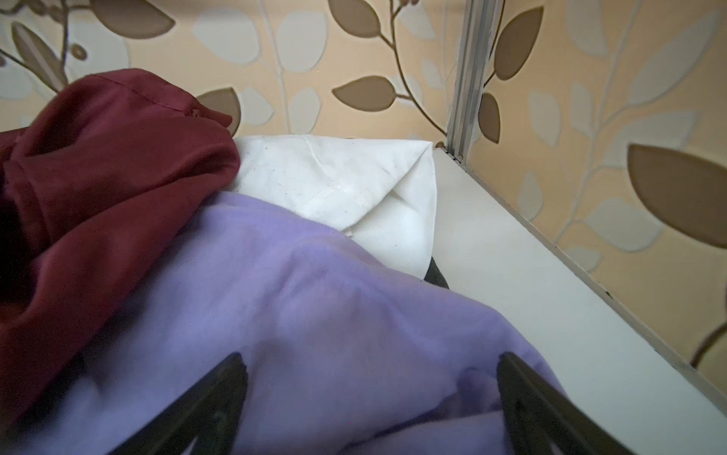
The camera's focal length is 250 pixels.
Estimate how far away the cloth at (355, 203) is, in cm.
18.6
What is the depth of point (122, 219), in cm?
11.9
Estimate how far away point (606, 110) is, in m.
0.264
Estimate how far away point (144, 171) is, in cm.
14.6
